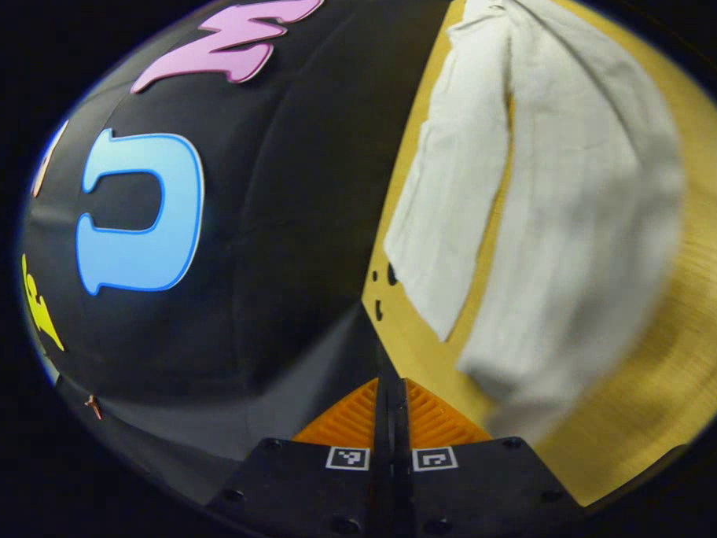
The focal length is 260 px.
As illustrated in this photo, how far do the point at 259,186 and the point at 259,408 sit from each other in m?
0.520

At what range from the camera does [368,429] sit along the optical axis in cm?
8.2

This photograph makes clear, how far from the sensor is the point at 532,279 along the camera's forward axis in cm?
15.3

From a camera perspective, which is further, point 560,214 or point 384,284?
point 384,284

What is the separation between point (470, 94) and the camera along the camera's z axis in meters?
0.224

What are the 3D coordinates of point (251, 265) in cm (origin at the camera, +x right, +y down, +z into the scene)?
(-19.0, -0.7, 41.6)

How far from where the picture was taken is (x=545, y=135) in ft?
0.436

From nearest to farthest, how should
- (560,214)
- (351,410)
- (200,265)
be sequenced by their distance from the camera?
(351,410) < (560,214) < (200,265)

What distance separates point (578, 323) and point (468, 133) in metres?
0.259

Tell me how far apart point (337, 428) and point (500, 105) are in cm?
32.5

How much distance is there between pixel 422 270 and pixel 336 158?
26.5cm

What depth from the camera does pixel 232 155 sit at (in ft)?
1.046

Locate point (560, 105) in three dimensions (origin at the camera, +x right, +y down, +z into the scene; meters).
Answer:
(0.153, -0.153, 0.108)

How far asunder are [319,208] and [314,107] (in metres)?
0.207

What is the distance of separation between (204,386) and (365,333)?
42.7 cm

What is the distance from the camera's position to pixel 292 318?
19.73 inches

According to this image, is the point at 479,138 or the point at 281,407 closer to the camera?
the point at 479,138

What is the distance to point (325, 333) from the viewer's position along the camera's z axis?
55.6cm

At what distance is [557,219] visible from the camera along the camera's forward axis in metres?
0.132

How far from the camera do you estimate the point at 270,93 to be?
29.3 cm

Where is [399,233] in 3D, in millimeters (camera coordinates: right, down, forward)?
(66, -66, 401)

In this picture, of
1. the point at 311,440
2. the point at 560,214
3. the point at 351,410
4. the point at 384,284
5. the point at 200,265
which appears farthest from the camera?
the point at 384,284
